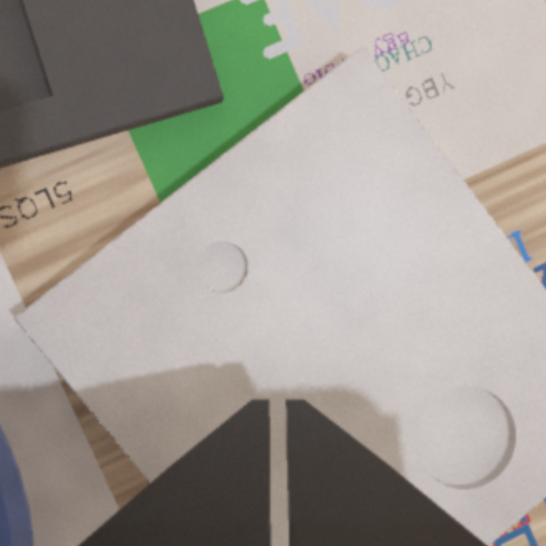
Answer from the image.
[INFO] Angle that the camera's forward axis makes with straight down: 8°
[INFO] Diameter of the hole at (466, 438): 2.9 centimetres
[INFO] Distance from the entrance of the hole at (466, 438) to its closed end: 0.4 centimetres
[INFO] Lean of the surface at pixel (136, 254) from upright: 90°
